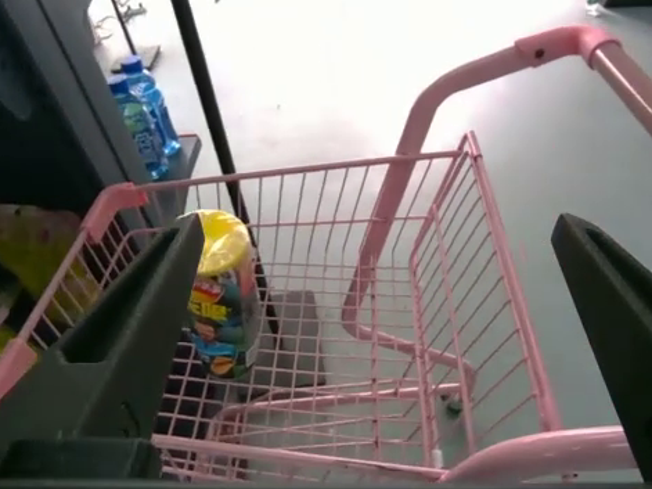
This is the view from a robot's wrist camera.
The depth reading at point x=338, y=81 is 2.29 m.
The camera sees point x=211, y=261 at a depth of 0.38 m.
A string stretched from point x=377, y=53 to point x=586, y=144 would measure 1.20 m.
